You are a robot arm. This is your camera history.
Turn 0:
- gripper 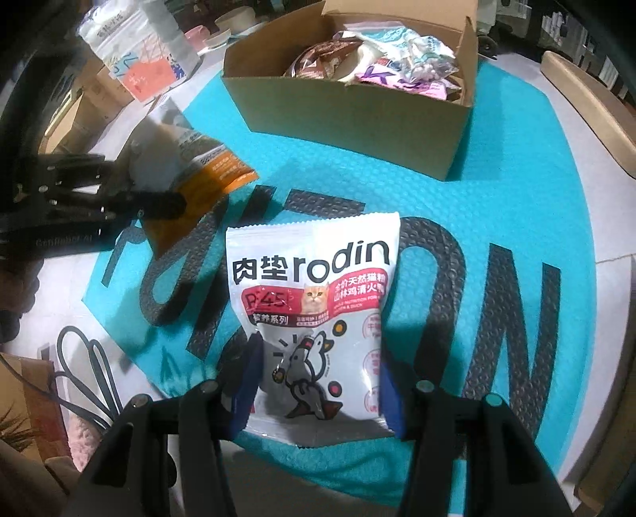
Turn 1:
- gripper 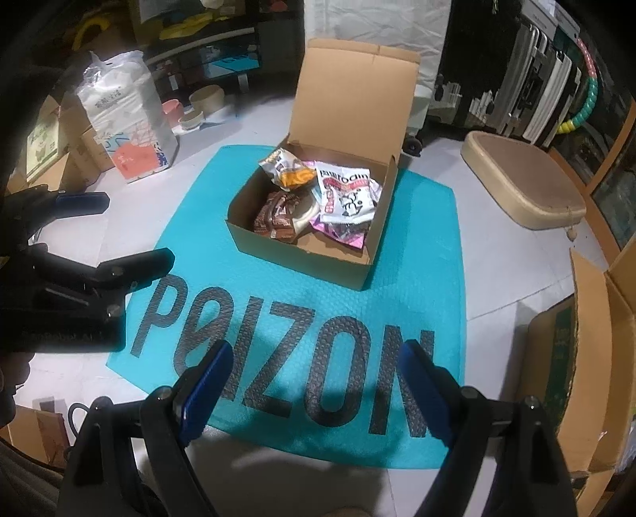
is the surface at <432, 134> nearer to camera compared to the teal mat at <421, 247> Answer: Nope.
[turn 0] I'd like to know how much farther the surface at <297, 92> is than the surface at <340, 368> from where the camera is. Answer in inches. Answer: 2.7 inches, approximately.
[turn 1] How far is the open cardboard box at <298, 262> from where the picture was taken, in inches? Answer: Its depth is about 15.2 inches.
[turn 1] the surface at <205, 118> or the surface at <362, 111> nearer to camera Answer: Should be the surface at <362, 111>.
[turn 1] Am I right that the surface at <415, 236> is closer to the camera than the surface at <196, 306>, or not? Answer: Nope.
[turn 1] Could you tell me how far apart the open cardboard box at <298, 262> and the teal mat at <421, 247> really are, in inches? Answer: approx 9.5 inches
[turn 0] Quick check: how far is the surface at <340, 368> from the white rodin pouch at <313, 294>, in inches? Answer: Around 1.4 inches.
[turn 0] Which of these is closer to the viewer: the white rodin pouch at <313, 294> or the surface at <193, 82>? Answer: Pretty sure it's the white rodin pouch at <313, 294>.
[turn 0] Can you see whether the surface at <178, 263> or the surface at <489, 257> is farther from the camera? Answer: The surface at <178, 263> is farther.
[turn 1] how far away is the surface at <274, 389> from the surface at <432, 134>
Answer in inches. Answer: Around 34.5 inches, point to point.
